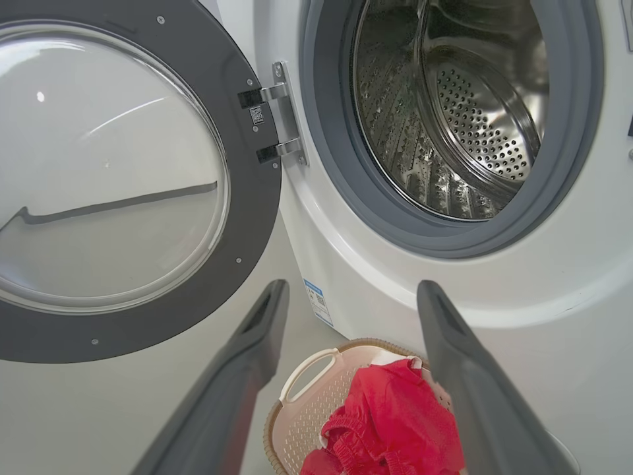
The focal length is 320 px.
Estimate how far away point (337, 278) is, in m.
0.542
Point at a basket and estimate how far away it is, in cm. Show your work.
Position in the image: (300, 413)
Edges: (266, 452), (379, 340)
Size in pixels = √((379 − 266)² + (452 − 340)²) = 159 px
Physical size ≈ 20.1 cm
Depth = focal length × physical size / size in pixels = 320 × 20.1 / 159 = 40.5 cm
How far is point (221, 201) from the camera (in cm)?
44.1
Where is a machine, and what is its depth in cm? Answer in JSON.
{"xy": [496, 147], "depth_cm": 58.5}
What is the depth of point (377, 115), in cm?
57.2
